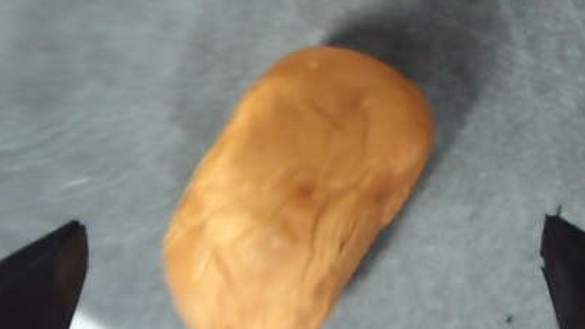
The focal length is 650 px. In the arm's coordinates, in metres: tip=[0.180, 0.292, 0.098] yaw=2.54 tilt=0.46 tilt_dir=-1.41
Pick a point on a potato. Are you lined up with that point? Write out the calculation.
Potato: at (300, 199)
Going straight down, the gripper lands at: (356, 209)
Error right in the picture ~ -0.013 m
Error up in the picture ~ 0.001 m
Picture right, in the arm's axes = (cos(yaw), sin(yaw)) = (cos(2.54), sin(2.54)) = (-0.824, 0.566)
Picture up, in the arm's axes = (-sin(yaw), cos(yaw)) = (-0.566, -0.824)
Move = error right * picture right + error up * picture up = -0.013 * (-0.824, 0.566) + 0.001 * (-0.566, -0.824) = (0.010, -0.008) m
Goal = tip + move = (0.180, 0.292) + (0.010, -0.008) = (0.190, 0.284) m
Length of the move = sqrt(0.010**2 + (-0.008)**2) = 0.013 m
Lined up (within 0.02 m)? 0.013 < 0.02, so yes
